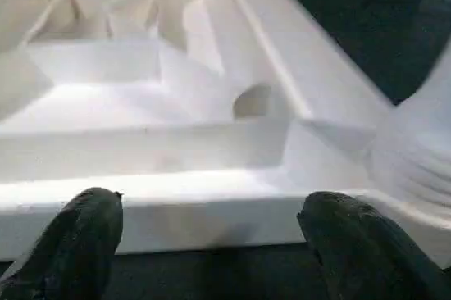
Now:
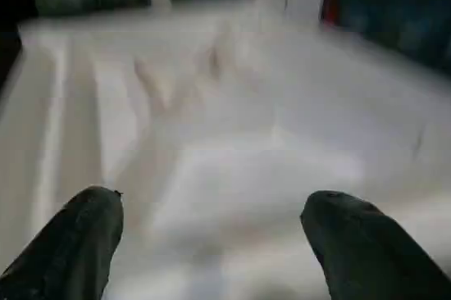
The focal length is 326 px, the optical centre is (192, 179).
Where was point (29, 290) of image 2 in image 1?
on the gripper
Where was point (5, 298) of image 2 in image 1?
on the gripper
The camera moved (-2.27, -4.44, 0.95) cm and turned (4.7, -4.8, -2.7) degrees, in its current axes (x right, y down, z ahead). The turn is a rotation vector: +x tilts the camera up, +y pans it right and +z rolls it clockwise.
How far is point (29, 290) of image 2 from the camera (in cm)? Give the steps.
In image 1: it moves with the camera, so can't triangulate
Estimated depth ≈ 5.4 cm
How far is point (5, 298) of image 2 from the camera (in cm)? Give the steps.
In image 1: it moves with the camera, so can't triangulate
Estimated depth ≈ 5.3 cm
